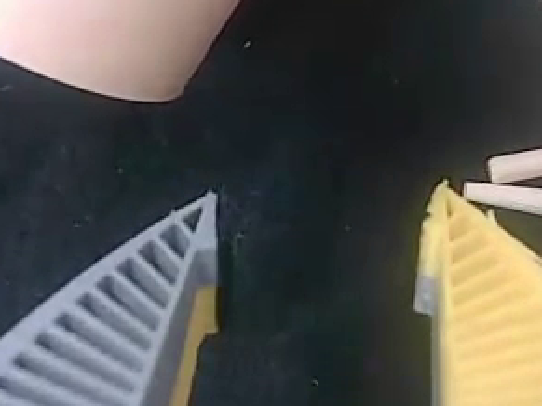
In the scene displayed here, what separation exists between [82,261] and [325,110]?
0.189 feet

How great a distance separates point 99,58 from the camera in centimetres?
12.2

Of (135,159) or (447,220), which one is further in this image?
(135,159)

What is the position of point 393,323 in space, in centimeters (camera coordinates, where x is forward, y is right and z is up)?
(17.4, 2.5, -2.4)

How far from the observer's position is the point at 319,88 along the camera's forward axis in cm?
16.7

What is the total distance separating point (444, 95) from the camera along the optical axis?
16.6 cm

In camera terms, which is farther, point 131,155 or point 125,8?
point 131,155

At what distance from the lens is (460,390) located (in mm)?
95

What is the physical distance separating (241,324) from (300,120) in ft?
0.14

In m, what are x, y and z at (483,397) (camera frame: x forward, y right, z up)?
(0.093, 0.023, -0.021)

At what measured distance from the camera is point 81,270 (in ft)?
0.58

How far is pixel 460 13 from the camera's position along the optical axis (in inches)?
6.42

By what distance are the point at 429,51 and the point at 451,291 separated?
6.8 cm

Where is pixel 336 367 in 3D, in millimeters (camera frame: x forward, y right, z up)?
(176, 13, -33)

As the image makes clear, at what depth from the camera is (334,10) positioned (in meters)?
0.17

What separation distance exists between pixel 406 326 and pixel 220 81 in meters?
0.06

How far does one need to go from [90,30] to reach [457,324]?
0.06m

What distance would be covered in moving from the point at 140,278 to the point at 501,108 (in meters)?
0.09

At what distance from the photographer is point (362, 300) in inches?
6.85

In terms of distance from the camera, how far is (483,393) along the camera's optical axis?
3.68 inches

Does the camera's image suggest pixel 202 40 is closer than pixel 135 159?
Yes
